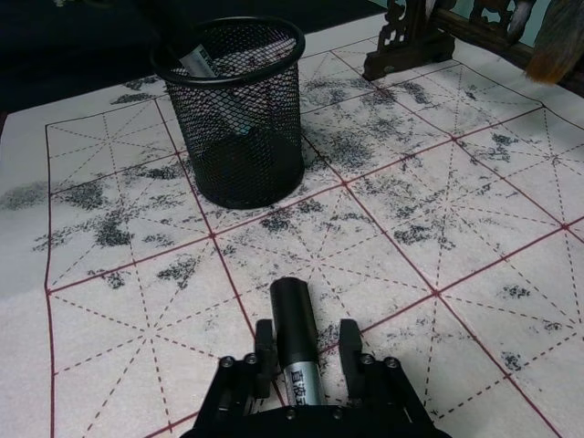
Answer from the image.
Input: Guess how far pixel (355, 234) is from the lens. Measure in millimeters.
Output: 232
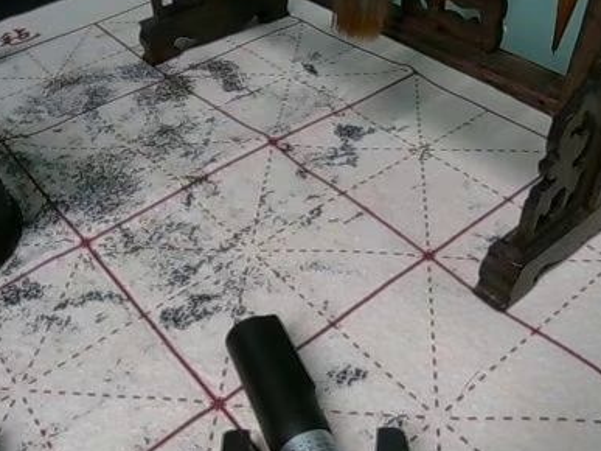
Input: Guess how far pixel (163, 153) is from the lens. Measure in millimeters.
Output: 301
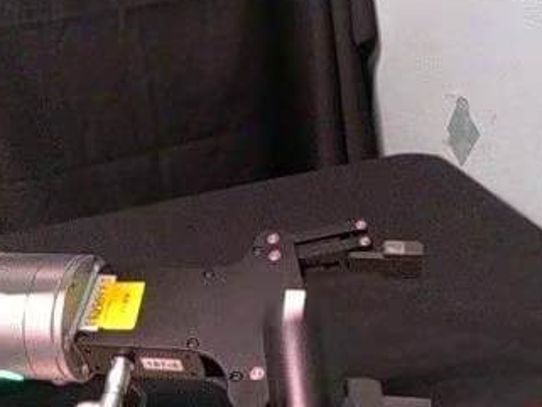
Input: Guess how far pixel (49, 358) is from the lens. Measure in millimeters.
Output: 287
